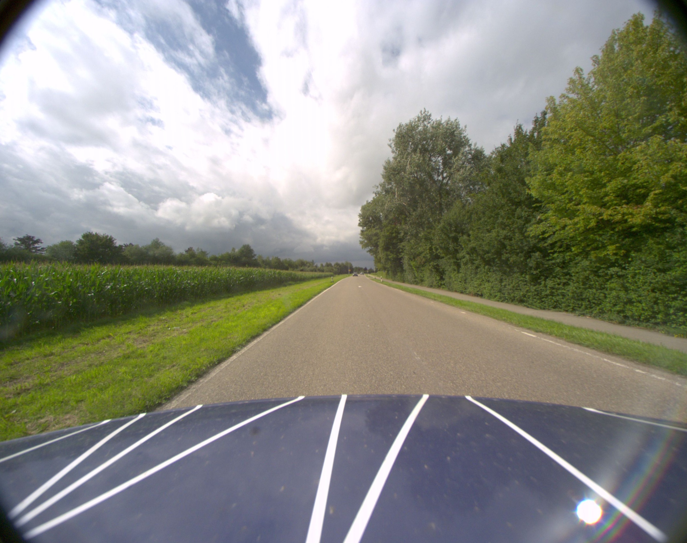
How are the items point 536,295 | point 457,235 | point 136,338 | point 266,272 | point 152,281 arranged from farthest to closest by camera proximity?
point 266,272, point 457,235, point 536,295, point 152,281, point 136,338

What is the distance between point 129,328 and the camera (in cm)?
782

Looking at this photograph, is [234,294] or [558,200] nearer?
[558,200]

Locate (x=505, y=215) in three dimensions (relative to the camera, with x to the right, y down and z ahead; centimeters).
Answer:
(840, -305, 1264)

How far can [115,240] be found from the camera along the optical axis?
64.4 m

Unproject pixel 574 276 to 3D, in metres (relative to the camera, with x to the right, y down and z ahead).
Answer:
(10.16, 0.12, 10.67)

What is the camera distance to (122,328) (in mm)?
7961

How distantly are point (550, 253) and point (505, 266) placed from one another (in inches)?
126

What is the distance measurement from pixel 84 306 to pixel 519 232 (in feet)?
58.9

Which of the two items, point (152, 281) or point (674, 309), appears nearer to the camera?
point (674, 309)

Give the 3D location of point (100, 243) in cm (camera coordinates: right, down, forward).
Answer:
(-5991, -742, 5921)

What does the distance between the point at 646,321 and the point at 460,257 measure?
1140 centimetres

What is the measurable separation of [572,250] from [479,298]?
6.35 m

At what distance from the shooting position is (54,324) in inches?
318

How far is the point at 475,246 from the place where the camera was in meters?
14.9

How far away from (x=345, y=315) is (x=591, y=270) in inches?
396

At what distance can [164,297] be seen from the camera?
459 inches

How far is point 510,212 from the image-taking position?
13.6 meters

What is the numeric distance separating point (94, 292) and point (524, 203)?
19556 millimetres

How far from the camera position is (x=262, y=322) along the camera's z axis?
26.1ft

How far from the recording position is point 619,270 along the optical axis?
28.6 feet

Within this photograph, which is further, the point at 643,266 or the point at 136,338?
the point at 643,266

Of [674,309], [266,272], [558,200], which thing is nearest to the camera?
[674,309]
